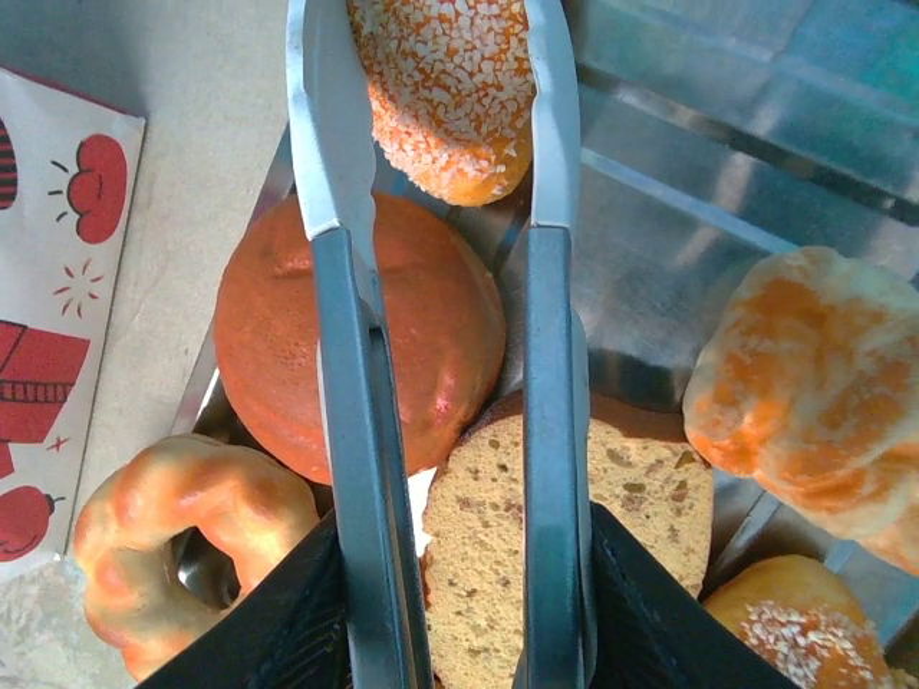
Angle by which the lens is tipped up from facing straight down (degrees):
20
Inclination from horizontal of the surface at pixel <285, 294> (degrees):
11
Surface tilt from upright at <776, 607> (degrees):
33
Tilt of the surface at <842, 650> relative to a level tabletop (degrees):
41
